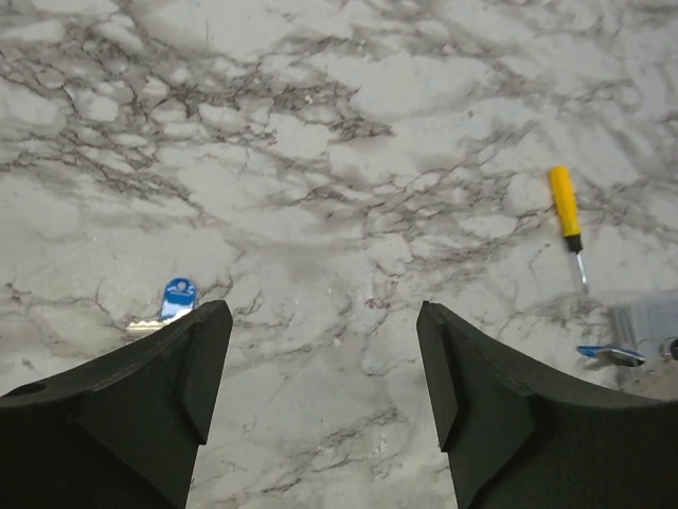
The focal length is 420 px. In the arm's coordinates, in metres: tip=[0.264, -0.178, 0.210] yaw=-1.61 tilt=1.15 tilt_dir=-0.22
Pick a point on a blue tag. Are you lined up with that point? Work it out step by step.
Blue tag: at (180, 297)
Spot straight below the gripper: (242, 339)
Gap right in the picture ~ -0.047 m
Gap up in the picture ~ 0.030 m
Picture right, in the arm's axes = (cos(yaw), sin(yaw)) = (cos(-1.61), sin(-1.61)) = (-0.039, -0.999)
Picture up, in the arm's axes = (-sin(yaw), cos(yaw)) = (0.999, -0.039)
Move = gap right * picture right + gap up * picture up = -0.047 * (-0.039, -0.999) + 0.030 * (0.999, -0.039) = (0.032, 0.046) m
New position = tip + move = (0.264, -0.178) + (0.032, 0.046) = (0.296, -0.132) m
Distance to move = sqrt(0.032**2 + 0.046**2) = 0.056 m
Lined up (within 0.02 m)? 0.056 >= 0.02, so no
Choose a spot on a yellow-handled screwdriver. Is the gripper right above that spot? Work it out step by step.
Yellow-handled screwdriver: at (561, 185)
Spot straight below the gripper: (242, 339)
Gap right in the picture ~ 0.341 m
Gap up in the picture ~ 0.175 m
Picture right, in the arm's axes = (cos(yaw), sin(yaw)) = (cos(-1.61), sin(-1.61)) = (-0.039, -0.999)
Picture up, in the arm's axes = (-sin(yaw), cos(yaw)) = (0.999, -0.039)
Move = gap right * picture right + gap up * picture up = 0.341 * (-0.039, -0.999) + 0.175 * (0.999, -0.039) = (0.162, -0.347) m
New position = tip + move = (0.264, -0.178) + (0.162, -0.347) = (0.426, -0.525) m
Distance to move = sqrt(0.162**2 + (-0.347)**2) = 0.383 m
Lined up (within 0.02 m)? 0.383 >= 0.02, so no
